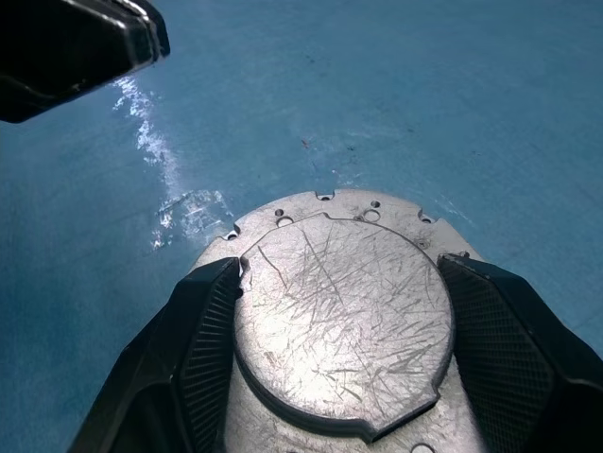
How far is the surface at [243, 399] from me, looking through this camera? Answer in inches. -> 3.3 inches
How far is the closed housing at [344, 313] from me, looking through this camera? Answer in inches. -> 3.6 inches
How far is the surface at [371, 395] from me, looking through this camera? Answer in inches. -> 3.1 inches
